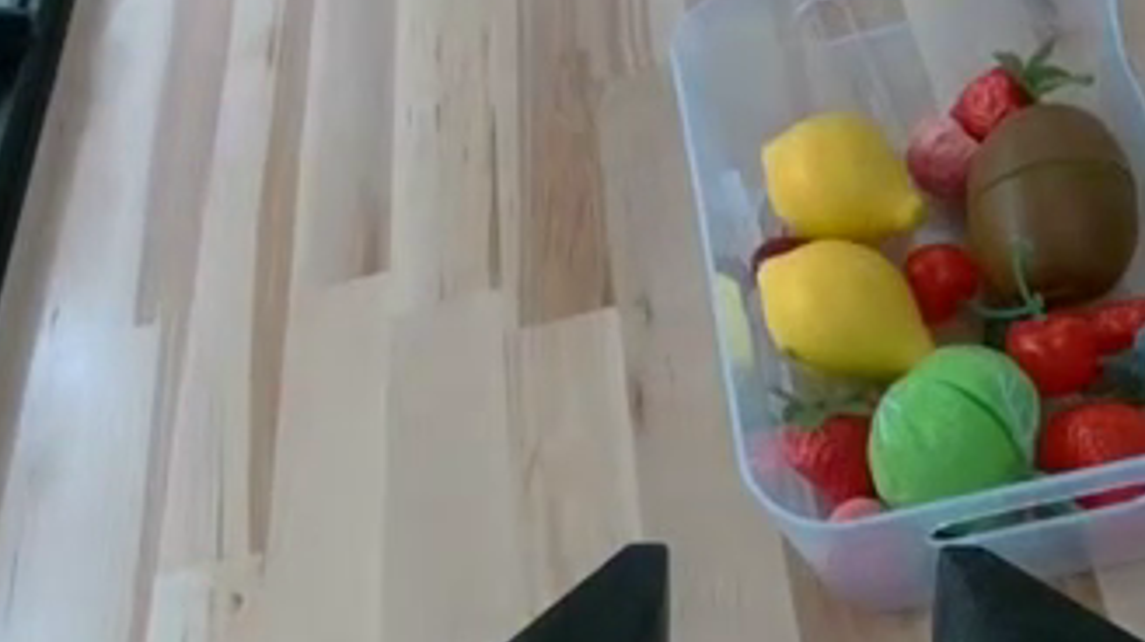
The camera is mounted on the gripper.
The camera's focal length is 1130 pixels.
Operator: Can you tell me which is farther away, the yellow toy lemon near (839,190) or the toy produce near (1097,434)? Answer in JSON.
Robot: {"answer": "yellow toy lemon"}
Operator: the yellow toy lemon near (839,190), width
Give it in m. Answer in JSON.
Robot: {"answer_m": 0.044}
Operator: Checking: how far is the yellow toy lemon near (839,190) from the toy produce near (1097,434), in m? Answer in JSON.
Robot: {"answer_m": 0.115}
